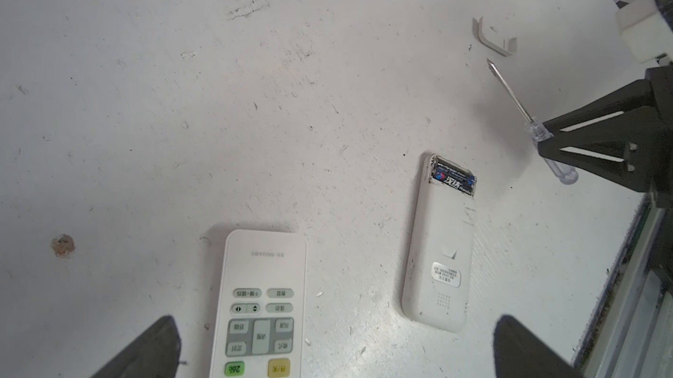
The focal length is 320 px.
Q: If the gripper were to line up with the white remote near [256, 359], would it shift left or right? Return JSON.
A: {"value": "left"}
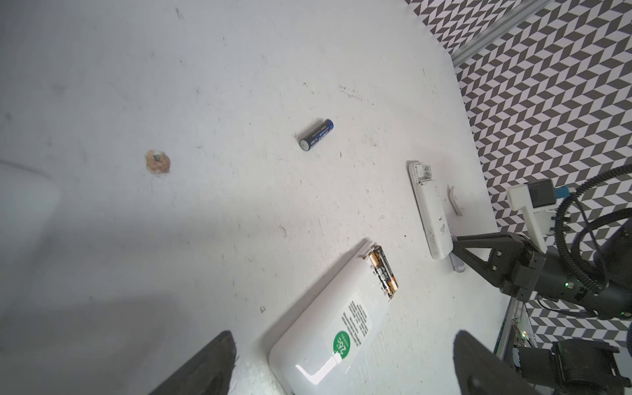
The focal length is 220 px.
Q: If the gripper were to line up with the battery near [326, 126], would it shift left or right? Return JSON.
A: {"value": "left"}
